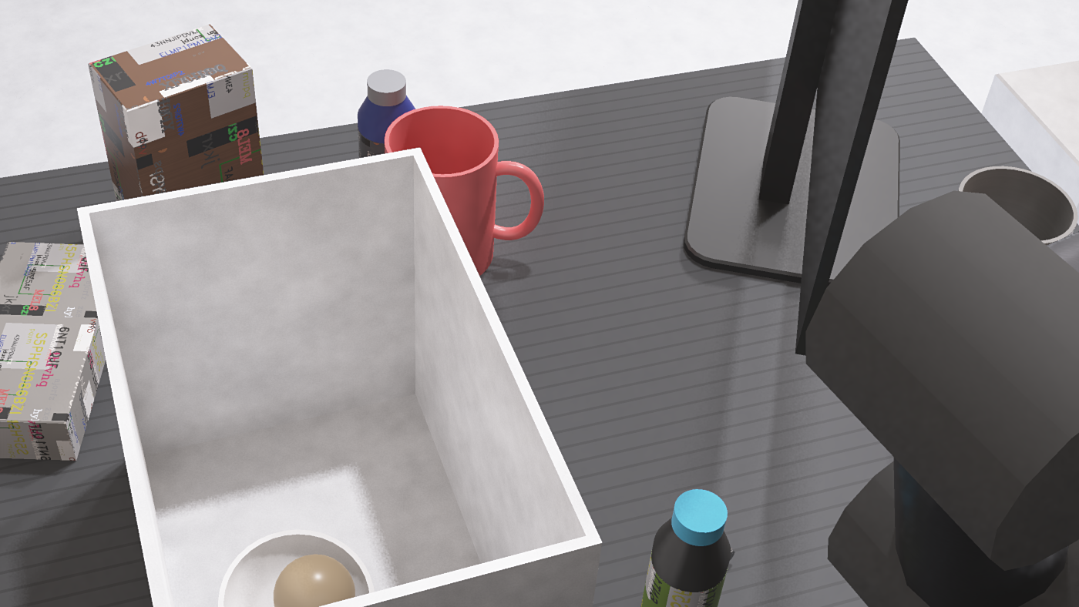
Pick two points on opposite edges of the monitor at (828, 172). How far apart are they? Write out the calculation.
Physical size ≈ 16.9 cm
Edge pixels: (700, 150), (899, 185)
Apparent size = √((899 - 700)² + (185 - 150)²) = 202 px
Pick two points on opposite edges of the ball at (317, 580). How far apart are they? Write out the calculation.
Physical size ≈ 4.2 cm
Edge pixels: (277, 580), (352, 580)
Apparent size = 352 - 277 = 75 px
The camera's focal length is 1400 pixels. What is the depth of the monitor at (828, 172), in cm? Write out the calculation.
Depth = focal length · physical size / apparent size = 1400 · 16.9 / 202 = 117.1 cm
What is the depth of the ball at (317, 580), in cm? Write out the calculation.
Depth = focal length · physical size / apparent size = 1400 · 4.2 / 75 = 78.4 cm
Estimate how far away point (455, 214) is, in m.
1.023
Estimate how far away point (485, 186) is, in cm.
102.4
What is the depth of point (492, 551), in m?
0.853
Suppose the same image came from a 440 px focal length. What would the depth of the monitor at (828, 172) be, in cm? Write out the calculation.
Depth = focal length · physical size / apparent size = 440 · 16.9 / 202 = 36.8 cm
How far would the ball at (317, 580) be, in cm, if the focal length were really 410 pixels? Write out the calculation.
Depth = focal length · physical size / apparent size = 410 · 4.2 / 75 = 23.0 cm
